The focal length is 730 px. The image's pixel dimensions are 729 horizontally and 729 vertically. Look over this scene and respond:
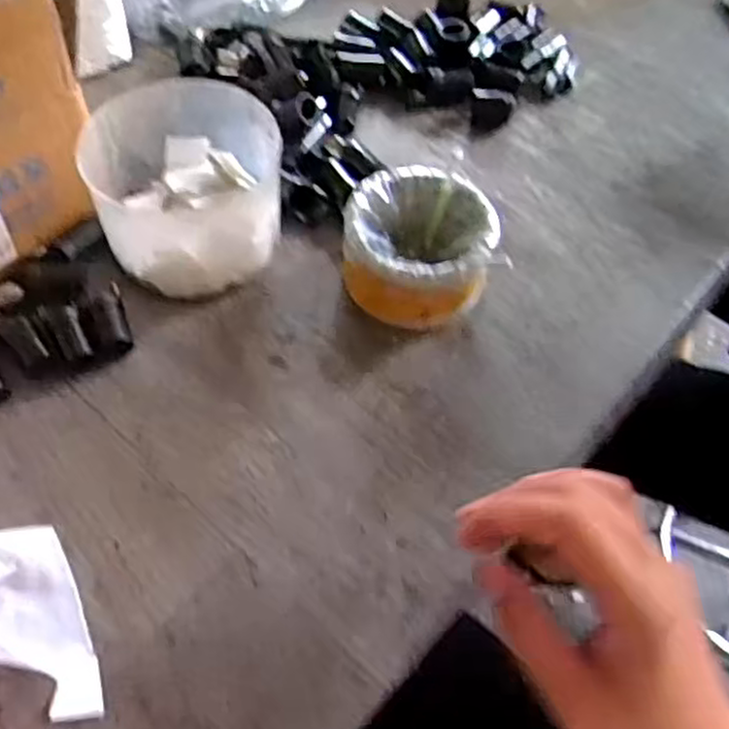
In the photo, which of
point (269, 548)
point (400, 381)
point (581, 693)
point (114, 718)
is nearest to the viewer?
point (581, 693)

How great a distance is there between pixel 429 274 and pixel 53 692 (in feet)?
0.908

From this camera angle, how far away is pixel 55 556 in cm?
34.8

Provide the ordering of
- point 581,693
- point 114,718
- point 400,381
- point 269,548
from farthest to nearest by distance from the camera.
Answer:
point 400,381
point 269,548
point 114,718
point 581,693

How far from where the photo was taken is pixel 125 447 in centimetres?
39.0

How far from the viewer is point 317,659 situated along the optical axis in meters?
0.339

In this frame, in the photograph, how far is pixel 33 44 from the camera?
35.5 cm

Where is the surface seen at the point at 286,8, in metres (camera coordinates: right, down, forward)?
(-0.066, -0.302, 0.607)

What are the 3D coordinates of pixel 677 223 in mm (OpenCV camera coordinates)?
(204, -93, 496)

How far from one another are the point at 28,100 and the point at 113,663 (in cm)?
28.9

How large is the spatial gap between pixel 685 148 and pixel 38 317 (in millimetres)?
456

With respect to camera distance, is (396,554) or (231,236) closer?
(396,554)

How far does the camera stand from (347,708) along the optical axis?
1.075ft

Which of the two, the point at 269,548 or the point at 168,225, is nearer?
the point at 269,548

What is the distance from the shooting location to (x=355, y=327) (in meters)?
0.439

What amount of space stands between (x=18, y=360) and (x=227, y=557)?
0.538 ft

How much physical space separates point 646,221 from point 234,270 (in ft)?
0.899

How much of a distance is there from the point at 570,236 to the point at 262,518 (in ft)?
0.896

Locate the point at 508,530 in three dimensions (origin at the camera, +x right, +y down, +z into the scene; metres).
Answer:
(0.055, 0.064, 0.288)

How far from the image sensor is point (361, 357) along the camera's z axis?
427 mm

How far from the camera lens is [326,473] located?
0.388 m

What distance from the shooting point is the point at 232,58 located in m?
0.522

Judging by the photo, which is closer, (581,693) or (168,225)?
(581,693)
